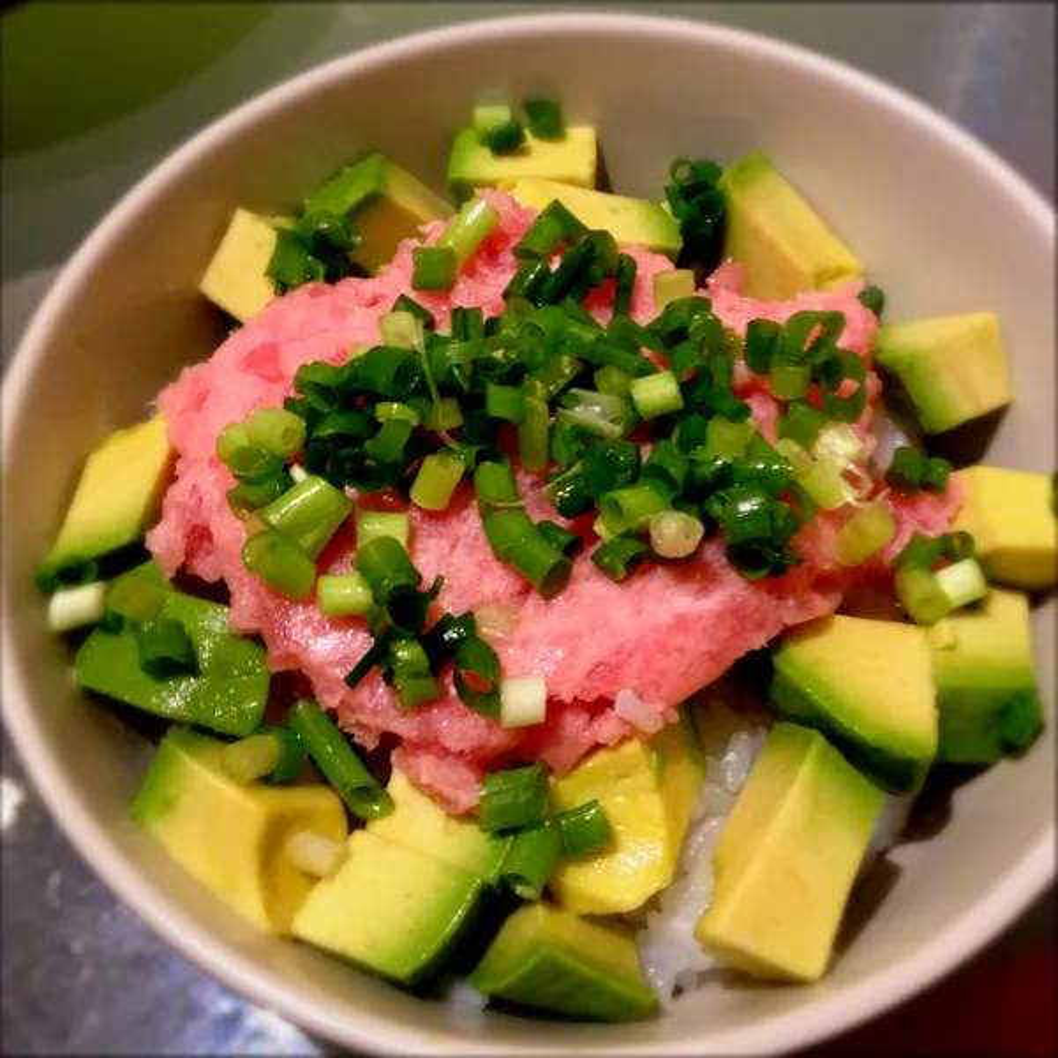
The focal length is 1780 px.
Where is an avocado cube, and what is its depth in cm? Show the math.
Location: (789, 857)
Edge pixels: (755, 976), (822, 737)
Apparent span = √((822 - 755)² + (976 - 737)²) = 248 px
Physical span ≈ 3.2 cm
Depth = focal length × physical span / apparent span = 1780 × 3.2 / 248 = 23.0 cm
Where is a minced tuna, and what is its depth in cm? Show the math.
Location: (452, 545)
Edge pixels: (177, 475), (833, 609)
Apparent span = √((833 - 177)² + (609 - 475)²) = 670 px
Physical span ≈ 9.2 cm
Depth = focal length × physical span / apparent span = 1780 × 9.2 / 670 = 24.4 cm
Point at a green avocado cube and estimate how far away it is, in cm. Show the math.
Location: (186, 693)
Edge pixels: (83, 642), (267, 690)
Apparent span = √((267 - 83)² + (690 - 642)²) = 190 px
Physical span ≈ 2.7 cm
Depth = focal length × physical span / apparent span = 1780 × 2.7 / 190 = 25.3 cm
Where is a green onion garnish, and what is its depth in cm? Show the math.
Location: (339, 762)
Edge pixels: (295, 706), (379, 817)
Apparent span = √((379 - 295)² + (817 - 706)²) = 139 px
Physical span ≈ 1.9 cm
Depth = focal length × physical span / apparent span = 1780 × 1.9 / 139 = 24.3 cm
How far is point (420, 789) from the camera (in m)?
0.243
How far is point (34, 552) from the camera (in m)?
0.259
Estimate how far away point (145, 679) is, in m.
0.252
